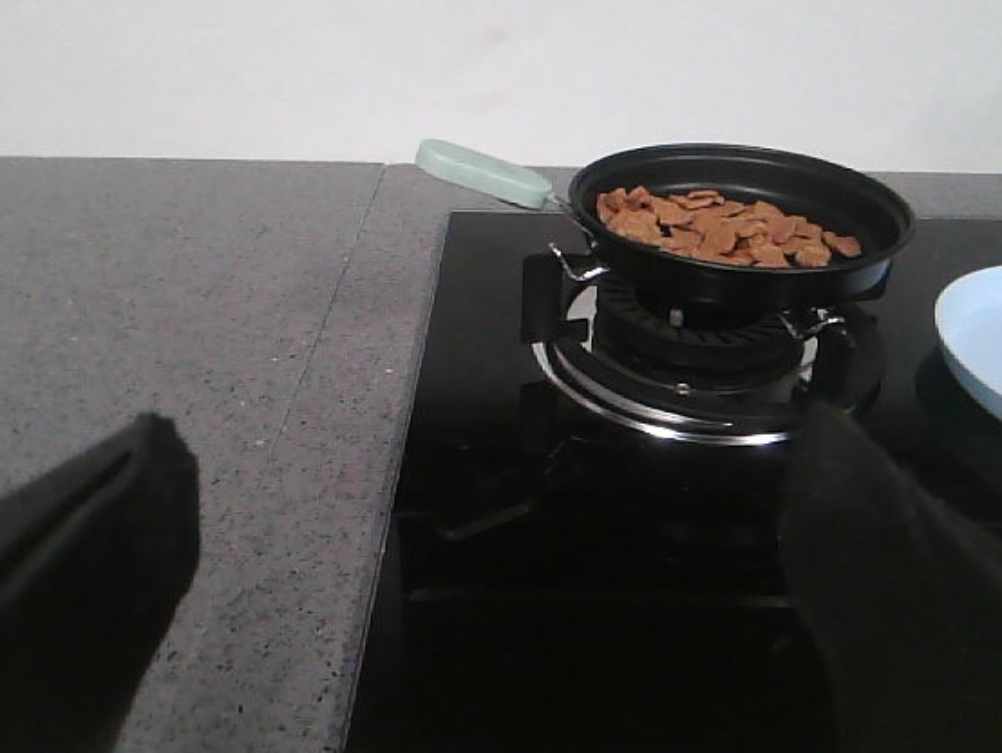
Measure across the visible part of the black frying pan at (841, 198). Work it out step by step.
True span ≈ 15.5 cm
Opposite edges: (583, 227), (912, 227)
Span in the image = 912 - 583 = 329 px
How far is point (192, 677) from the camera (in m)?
0.304
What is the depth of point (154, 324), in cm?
50.1
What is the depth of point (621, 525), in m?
0.361
